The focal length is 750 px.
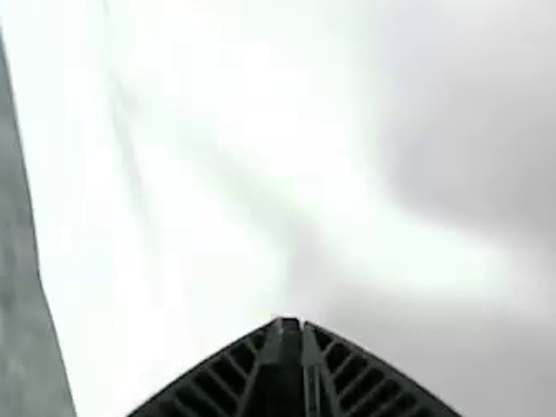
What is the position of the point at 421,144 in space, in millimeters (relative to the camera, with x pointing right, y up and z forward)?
(30, 13, 154)

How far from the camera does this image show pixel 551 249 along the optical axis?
161mm

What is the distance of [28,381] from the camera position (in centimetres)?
17.9

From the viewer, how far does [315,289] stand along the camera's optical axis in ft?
0.56

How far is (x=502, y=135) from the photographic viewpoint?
15.1 centimetres

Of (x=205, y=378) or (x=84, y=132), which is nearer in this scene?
(x=205, y=378)

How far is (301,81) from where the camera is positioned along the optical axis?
14.9cm

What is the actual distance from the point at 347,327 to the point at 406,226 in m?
0.03

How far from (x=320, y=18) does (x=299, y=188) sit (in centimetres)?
3.6

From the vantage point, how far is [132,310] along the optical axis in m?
0.17

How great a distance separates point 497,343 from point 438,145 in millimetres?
52

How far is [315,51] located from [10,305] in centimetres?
8.7

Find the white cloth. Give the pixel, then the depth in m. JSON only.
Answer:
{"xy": [482, 79], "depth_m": 0.146}

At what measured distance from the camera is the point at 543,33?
0.463ft

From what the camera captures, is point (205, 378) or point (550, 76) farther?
point (550, 76)

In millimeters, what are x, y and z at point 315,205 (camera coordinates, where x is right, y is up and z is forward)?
(8, 1, 162)

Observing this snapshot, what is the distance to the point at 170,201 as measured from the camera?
161 millimetres
